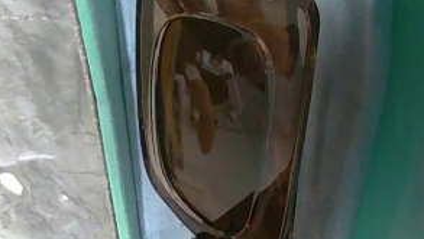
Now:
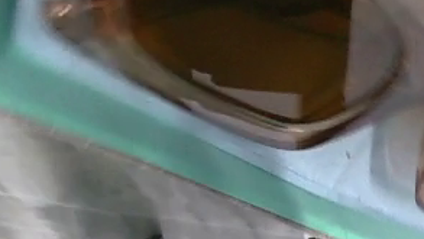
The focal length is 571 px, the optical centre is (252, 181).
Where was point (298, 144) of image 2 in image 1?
moved
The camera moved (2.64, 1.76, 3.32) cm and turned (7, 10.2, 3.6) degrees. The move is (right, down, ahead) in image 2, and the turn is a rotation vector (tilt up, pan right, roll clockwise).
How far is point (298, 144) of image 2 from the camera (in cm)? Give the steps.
Match in image 1: it moved, so can't triangulate
Depth by eye ≈ 13.2 cm
